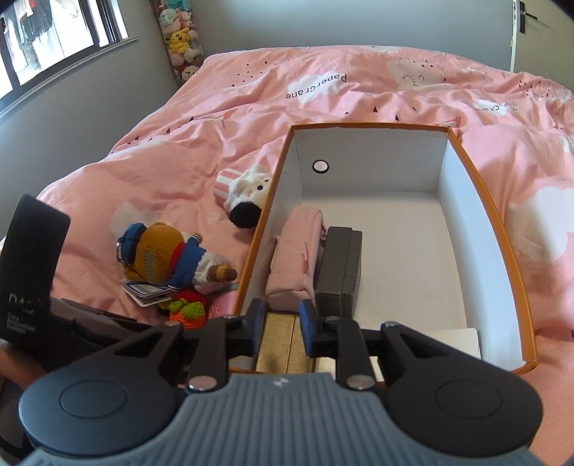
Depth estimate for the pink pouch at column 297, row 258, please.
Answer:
8.7 inches.
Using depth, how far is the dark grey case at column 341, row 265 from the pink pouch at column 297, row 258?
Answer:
1.5 inches.
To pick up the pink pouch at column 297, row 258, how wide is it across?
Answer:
1.4 inches.
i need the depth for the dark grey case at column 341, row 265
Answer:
8.9 inches.
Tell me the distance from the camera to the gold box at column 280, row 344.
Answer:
8.1 inches.
